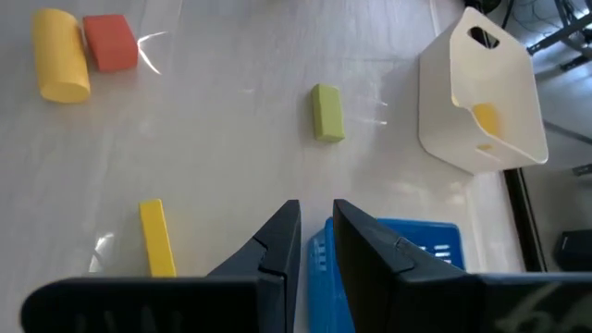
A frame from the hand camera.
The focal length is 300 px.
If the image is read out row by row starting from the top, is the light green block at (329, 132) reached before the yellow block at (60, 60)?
No
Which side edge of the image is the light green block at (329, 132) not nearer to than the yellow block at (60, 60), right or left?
Left
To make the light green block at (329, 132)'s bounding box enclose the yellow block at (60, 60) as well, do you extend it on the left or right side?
Left
